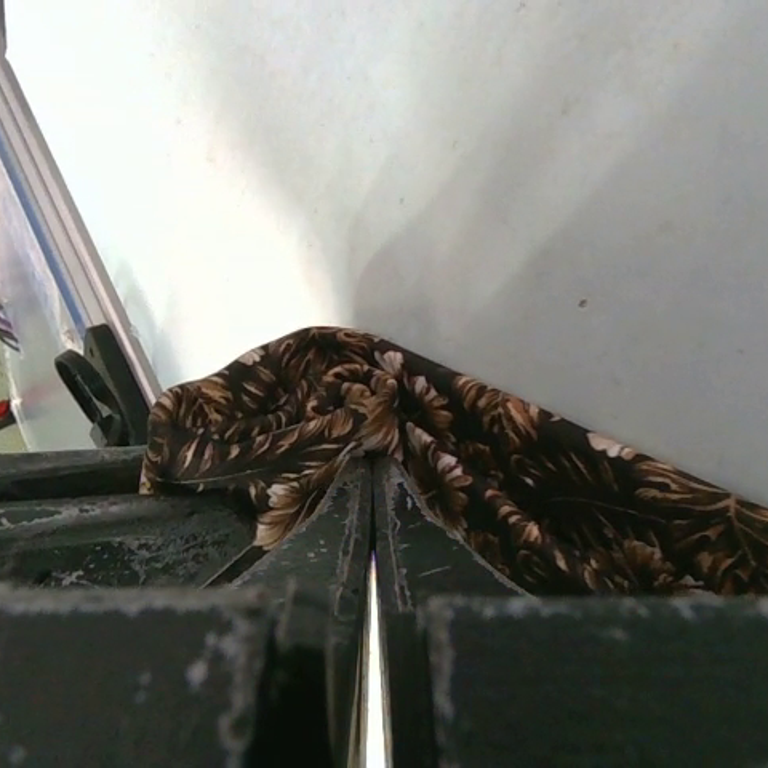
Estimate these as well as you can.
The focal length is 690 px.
Prompt: What's the horizontal offset of the fabric at pixel (580, 512) from the tool tip in this view (centimeters)? No need to be exact.
Response: 3 cm right

Prompt: So how far away from us is the fabric at pixel (580, 512) in this picture (centimeters)? No need to be exact.
Response: approximately 11 cm

